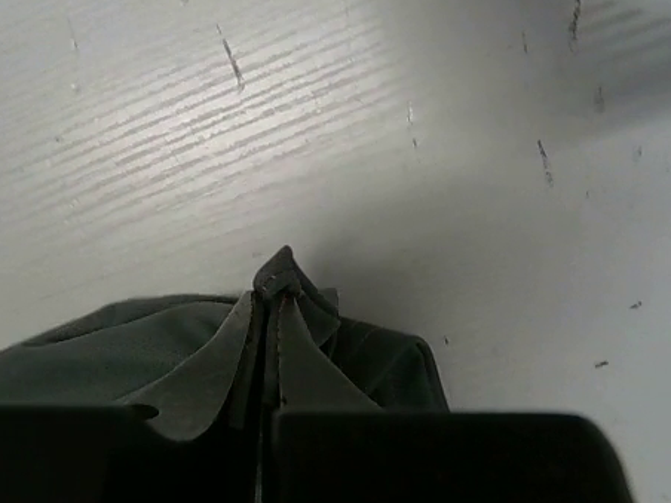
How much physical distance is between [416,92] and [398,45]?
16 millimetres

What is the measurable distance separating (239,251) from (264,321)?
0.07m

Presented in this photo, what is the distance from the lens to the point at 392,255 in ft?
0.63

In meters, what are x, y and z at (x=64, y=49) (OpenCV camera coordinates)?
(-0.088, -0.065, 0.180)

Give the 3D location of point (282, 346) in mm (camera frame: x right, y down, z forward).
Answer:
(-10, 17, 105)

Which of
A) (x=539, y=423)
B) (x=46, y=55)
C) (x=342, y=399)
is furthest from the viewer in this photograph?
(x=46, y=55)

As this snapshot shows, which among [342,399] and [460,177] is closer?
[342,399]

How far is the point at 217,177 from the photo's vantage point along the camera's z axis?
18.7 centimetres

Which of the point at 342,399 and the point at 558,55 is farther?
the point at 558,55

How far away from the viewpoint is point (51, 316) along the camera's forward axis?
0.631 feet

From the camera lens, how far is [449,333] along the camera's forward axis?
195mm

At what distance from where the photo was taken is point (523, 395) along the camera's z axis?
198mm

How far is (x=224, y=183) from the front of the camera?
187 millimetres

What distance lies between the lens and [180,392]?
0.08 meters

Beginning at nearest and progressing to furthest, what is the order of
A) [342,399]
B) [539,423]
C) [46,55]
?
[539,423] < [342,399] < [46,55]

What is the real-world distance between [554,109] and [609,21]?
0.03 m

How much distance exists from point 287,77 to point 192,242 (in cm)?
6.2

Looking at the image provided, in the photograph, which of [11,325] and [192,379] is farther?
[11,325]

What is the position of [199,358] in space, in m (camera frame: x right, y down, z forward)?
(-0.023, 0.018, 0.098)

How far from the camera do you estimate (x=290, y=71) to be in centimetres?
18.3

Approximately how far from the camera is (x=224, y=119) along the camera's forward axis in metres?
0.18

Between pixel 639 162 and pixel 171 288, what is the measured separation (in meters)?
0.16
